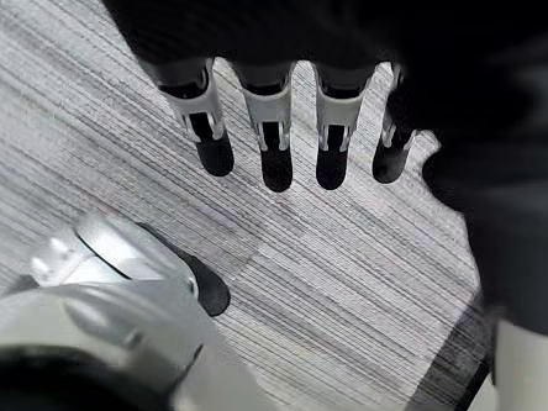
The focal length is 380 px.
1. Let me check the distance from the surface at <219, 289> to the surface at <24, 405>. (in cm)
45.8 cm
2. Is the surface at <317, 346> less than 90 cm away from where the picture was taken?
yes
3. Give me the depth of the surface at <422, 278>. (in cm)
59.6 cm
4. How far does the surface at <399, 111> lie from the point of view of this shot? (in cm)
6.6 cm
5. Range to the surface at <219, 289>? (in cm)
56.0 cm
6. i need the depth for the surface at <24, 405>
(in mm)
107 mm
